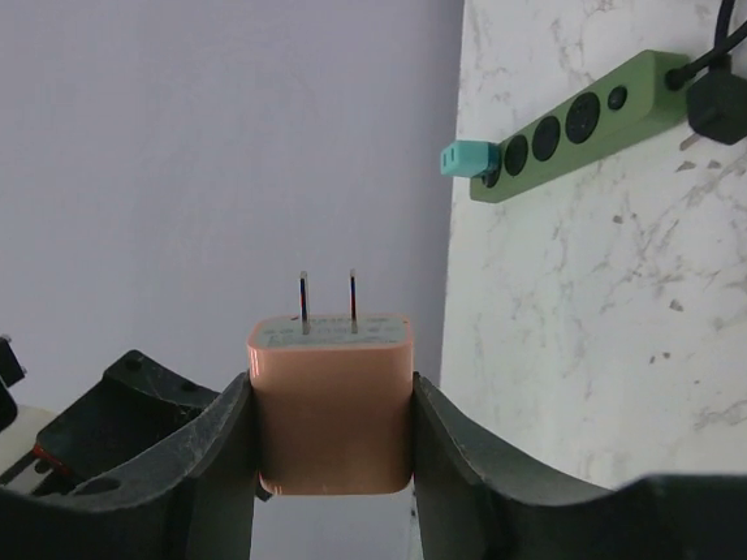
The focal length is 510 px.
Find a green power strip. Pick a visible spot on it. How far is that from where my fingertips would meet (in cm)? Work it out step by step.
Where the fingertips would meet: pixel (338, 385), depth ≈ 14.9 cm
Green power strip: pixel (629, 104), depth ≈ 33.6 cm
Forward = object depth - fingertip depth = 33.6 - 14.9 = 18.7 cm
Right of the fingertips ≈ 19.2 cm
Down from the fingertips ≈ -16.0 cm
Total distance = √(forward² + right² + down²) = √(18.7² + 19.2² + (-16.0)²) = 31.2 cm
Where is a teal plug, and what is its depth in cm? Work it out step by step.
Location: (467, 159)
Opposite edges: (440, 159), (499, 159)
Size in pixels = 499 - 440 = 59 px
Actual size ≈ 5.7 cm
Distance = focal length · actual size / size in pixels = 510 · 5.7 / 59 = 49.3 cm
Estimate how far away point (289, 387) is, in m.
0.124
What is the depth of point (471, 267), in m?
0.605
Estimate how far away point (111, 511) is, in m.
0.049
